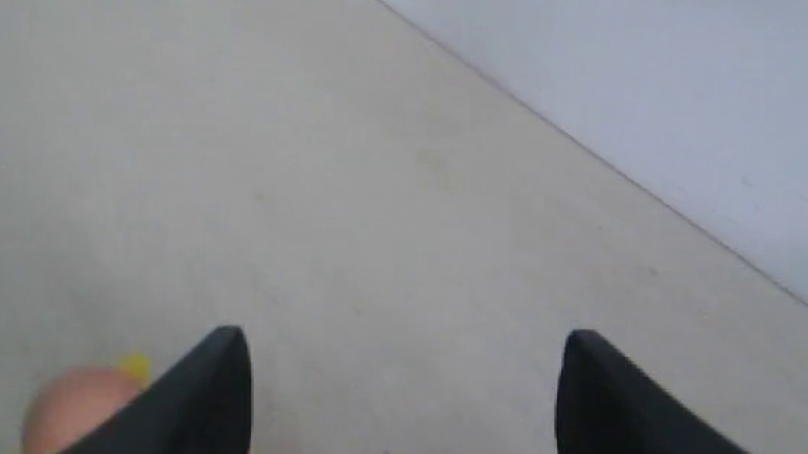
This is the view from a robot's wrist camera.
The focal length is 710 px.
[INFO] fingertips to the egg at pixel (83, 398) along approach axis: 94 mm.
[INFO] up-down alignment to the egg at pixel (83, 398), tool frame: Down: 73 mm.
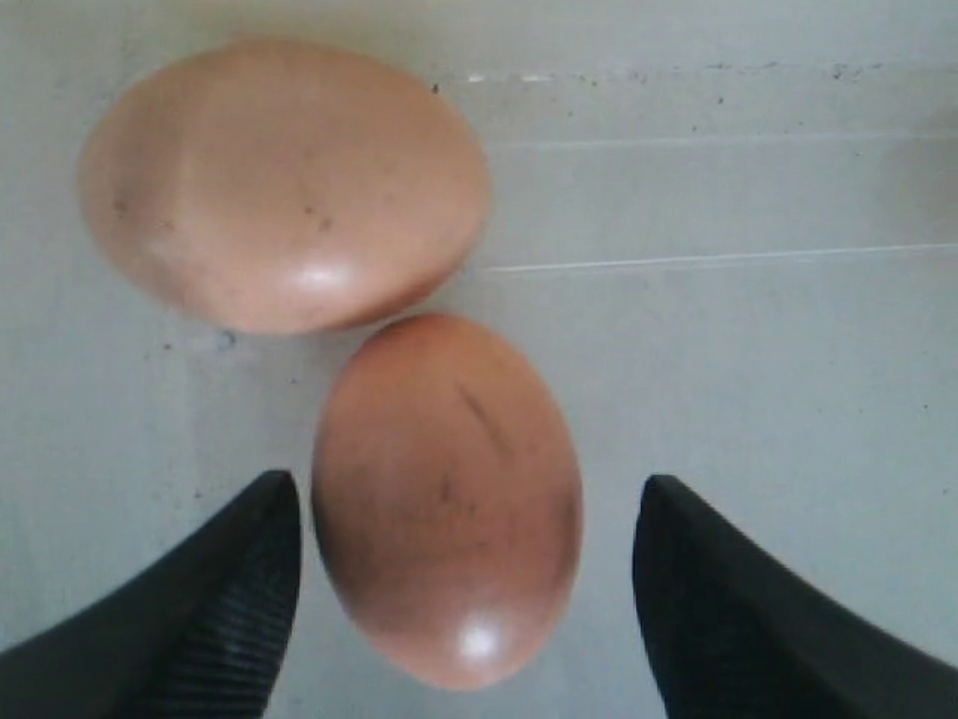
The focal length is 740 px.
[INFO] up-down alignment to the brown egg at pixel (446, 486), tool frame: Up: 14 mm.
